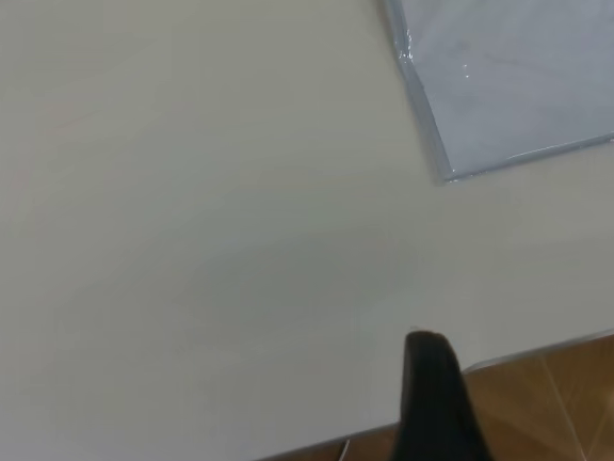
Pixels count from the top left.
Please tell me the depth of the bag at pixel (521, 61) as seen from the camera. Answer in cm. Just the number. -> 56.9
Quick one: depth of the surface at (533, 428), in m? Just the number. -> 1.217
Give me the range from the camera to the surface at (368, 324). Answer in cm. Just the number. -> 48.1
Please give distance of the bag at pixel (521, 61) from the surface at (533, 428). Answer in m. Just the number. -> 0.860
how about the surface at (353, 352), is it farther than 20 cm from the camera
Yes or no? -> Yes.
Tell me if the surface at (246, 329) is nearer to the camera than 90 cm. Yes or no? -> Yes.
